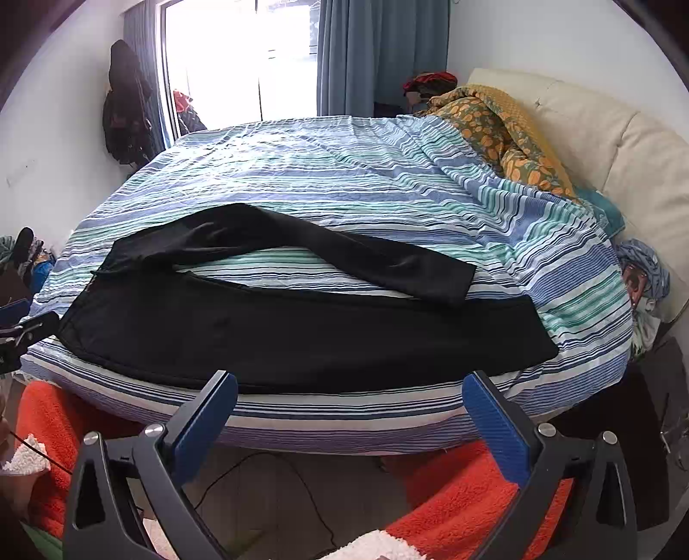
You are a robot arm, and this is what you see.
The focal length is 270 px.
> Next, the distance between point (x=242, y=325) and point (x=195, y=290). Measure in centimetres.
~12.9 cm
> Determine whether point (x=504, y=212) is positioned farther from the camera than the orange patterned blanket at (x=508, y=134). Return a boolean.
false
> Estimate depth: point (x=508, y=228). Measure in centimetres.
~56.5 cm
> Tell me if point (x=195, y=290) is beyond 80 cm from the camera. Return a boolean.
false
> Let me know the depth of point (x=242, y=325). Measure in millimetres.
~365 mm
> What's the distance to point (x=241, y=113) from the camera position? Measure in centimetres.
~224.8 cm
